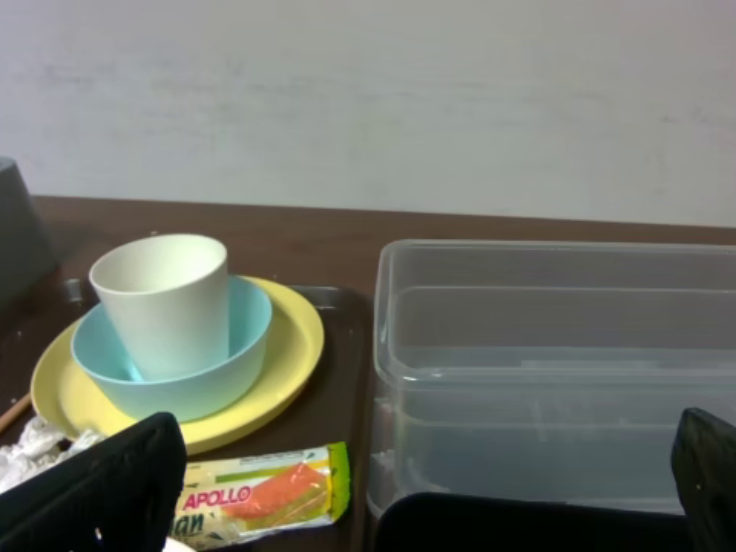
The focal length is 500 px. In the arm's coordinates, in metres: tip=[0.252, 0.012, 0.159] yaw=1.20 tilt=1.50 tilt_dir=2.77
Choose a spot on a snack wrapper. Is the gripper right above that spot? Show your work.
Snack wrapper: pixel (264, 489)
Where the gripper would land: below the image
Error right in the image ~ -0.078 m
Error up in the image ~ 0.109 m
Image right, in the arm's axes = (cos(yaw), sin(yaw)) = (cos(1.20), sin(1.20)) = (0.362, 0.932)
Image up, in the arm's axes = (-sin(yaw), cos(yaw)) = (-0.932, 0.362)
Move = error right * image right + error up * image up = -0.078 * (0.362, 0.932) + 0.109 * (-0.932, 0.362) = (-0.130, -0.033) m
Goal = tip + move = (0.252, 0.012) + (-0.130, -0.033) = (0.122, -0.021) m
Length of the move = sqrt((-0.130)**2 + (-0.033)**2) = 0.134 m
Lined up (within 0.02 m)? 0.134 >= 0.02, so no
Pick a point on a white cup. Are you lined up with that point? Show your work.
White cup: pixel (163, 299)
Where the gripper would land: below the image
Error right in the image ~ -0.141 m
Error up in the image ~ 0.169 m
Image right, in the arm's axes = (cos(yaw), sin(yaw)) = (cos(1.20), sin(1.20)) = (0.362, 0.932)
Image up, in the arm's axes = (-sin(yaw), cos(yaw)) = (-0.932, 0.362)
Move = error right * image right + error up * image up = -0.141 * (0.362, 0.932) + 0.169 * (-0.932, 0.362) = (-0.209, -0.070) m
Goal = tip + move = (0.252, 0.012) + (-0.209, -0.070) = (0.043, -0.058) m
Length of the move = sqrt((-0.209)**2 + (-0.070)**2) = 0.220 m
Lined up (within 0.02 m)? 0.220 >= 0.02, so no
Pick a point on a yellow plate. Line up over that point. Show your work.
Yellow plate: pixel (293, 382)
Where the gripper would land: below the image
Error right in the image ~ -0.078 m
Error up in the image ~ 0.184 m
Image right, in the arm's axes = (cos(yaw), sin(yaw)) = (cos(1.20), sin(1.20)) = (0.362, 0.932)
Image up, in the arm's axes = (-sin(yaw), cos(yaw)) = (-0.932, 0.362)
Move = error right * image right + error up * image up = -0.078 * (0.362, 0.932) + 0.184 * (-0.932, 0.362) = (-0.200, -0.006) m
Goal = tip + move = (0.252, 0.012) + (-0.200, -0.006) = (0.052, 0.006) m
Length of the move = sqrt((-0.200)**2 + (-0.006)**2) = 0.200 m
Lined up before moving (within 0.02 m)? 0.200 >= 0.02, so no
